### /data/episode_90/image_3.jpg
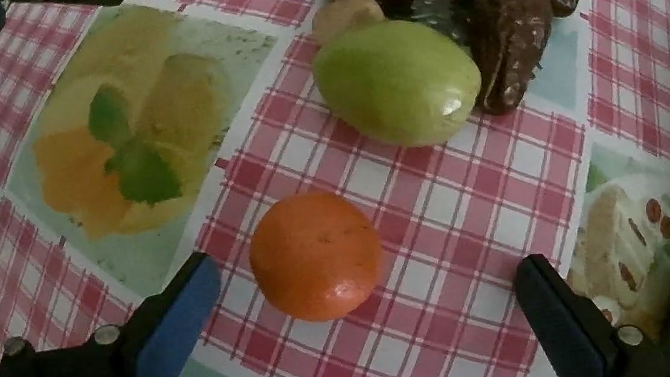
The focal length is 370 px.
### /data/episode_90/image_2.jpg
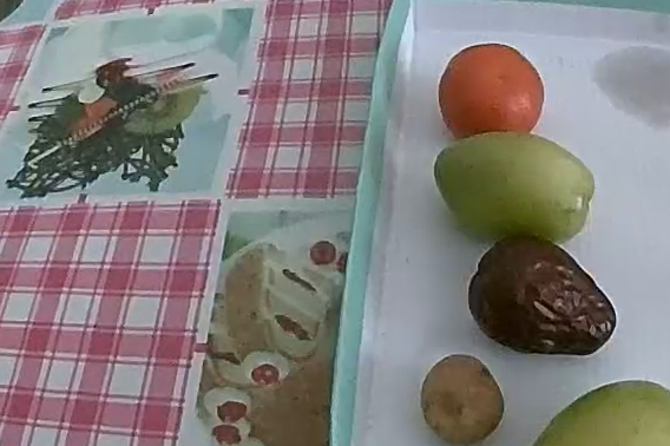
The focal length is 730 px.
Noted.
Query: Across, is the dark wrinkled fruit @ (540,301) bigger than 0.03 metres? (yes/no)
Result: yes
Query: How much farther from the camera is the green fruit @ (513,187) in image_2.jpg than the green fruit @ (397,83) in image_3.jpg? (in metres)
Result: 0.121 metres
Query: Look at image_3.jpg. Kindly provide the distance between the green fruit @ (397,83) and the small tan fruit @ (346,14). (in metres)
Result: 0.040 metres
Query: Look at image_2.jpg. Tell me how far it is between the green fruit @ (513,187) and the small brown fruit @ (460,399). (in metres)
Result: 0.068 metres
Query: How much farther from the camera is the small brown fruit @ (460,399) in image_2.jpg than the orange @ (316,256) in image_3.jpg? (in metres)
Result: 0.113 metres
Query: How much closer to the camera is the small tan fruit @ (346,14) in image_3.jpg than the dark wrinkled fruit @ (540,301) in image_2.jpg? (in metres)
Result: 0.083 metres
